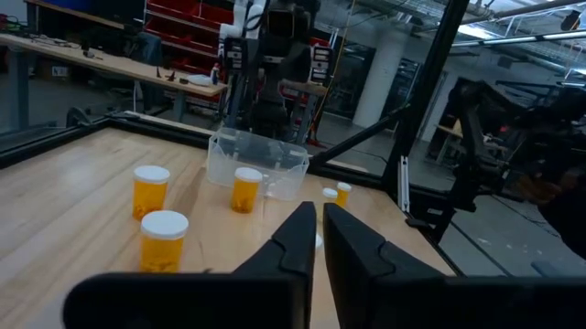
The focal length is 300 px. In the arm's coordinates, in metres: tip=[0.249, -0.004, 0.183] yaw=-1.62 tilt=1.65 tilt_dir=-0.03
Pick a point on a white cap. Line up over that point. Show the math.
White cap: at (163, 224)
Spot straight below the gripper: below the picture
Offset right in the picture ≈ -0.113 m
Offset up in the picture ≈ 0.167 m
Picture right, in the arm's axes = (cos(yaw), sin(yaw)) = (cos(-1.62), sin(-1.62)) = (-0.049, -0.999)
Picture up, in the arm's axes = (-sin(yaw), cos(yaw)) = (0.999, -0.049)
Move = offset right × picture right + offset up × picture up = -0.113 × (-0.049, -0.999) + 0.167 × (0.999, -0.049) = (0.172, 0.105) m
New position = tip + move = (0.249, -0.004) + (0.172, 0.105) = (0.421, 0.101) m
Distance to move = √(0.172² + 0.105²) = 0.202 m
Already lined up (within 0.02 m)? 0.202 ≥ 0.02, so no
